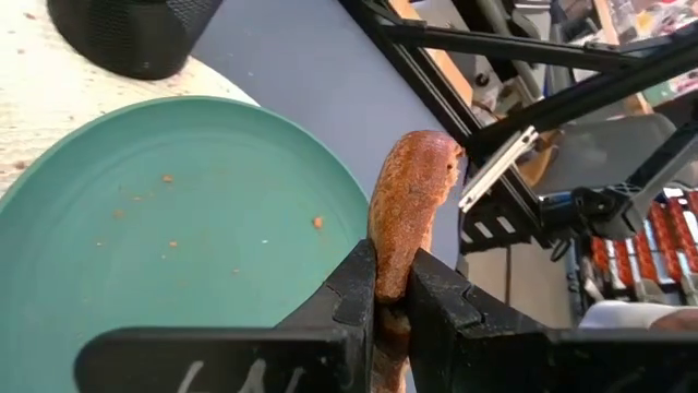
distance camera to the bagel at x=412, y=207	0.099 m
depth at the spot at pixel x=91, y=233	0.186 m
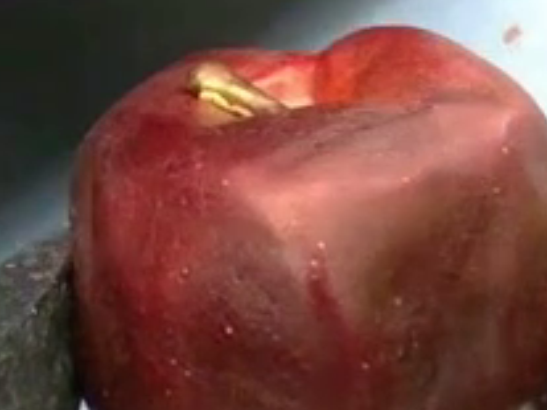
distance camera to the spot at pixel x=196, y=249	0.085 m
depth at the fruit at x=313, y=284	0.081 m
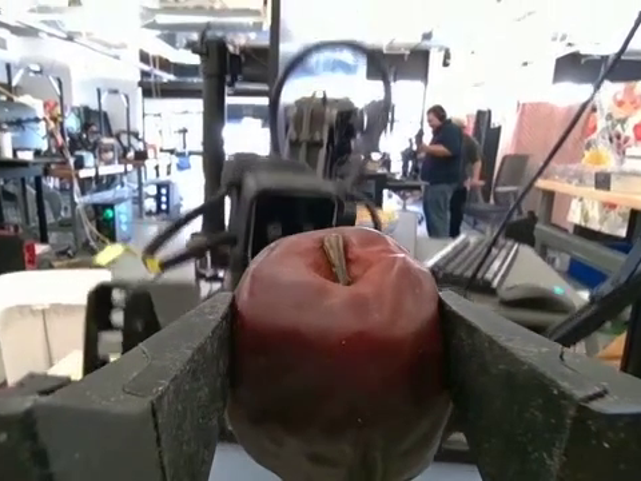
distance camera to the spot at pixel x=520, y=310	0.759 m
depth at the dark-red fruit at x=335, y=350	0.091 m
